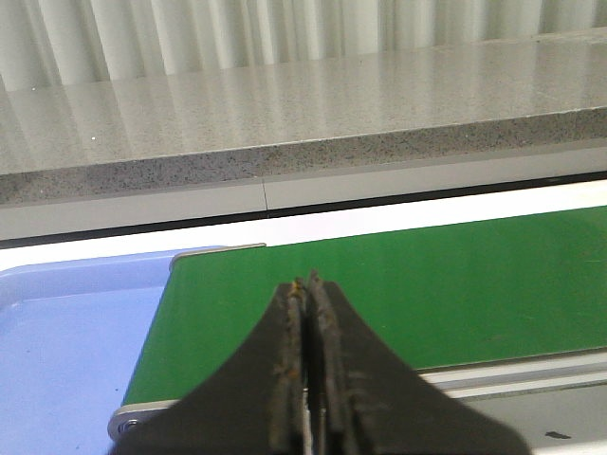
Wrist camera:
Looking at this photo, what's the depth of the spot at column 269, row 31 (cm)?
101.0 cm
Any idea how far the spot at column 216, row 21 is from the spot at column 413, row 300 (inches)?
34.2 in
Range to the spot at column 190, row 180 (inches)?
21.8 in
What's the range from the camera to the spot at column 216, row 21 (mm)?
997 mm
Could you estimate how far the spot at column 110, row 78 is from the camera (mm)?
1041 mm
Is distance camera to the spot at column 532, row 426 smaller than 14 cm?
No
